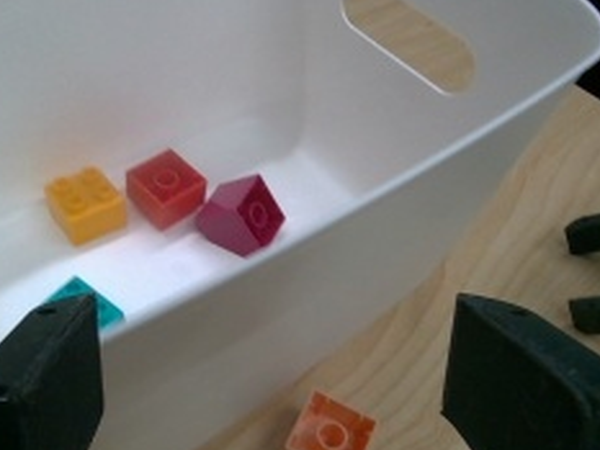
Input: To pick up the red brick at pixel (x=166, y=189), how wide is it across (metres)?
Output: 0.038 metres
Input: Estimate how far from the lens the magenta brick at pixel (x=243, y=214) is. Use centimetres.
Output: 28.5 centimetres
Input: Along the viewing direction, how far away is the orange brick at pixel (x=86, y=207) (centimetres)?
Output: 28.3 centimetres
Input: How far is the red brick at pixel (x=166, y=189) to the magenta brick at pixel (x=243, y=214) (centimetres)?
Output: 4.4 centimetres
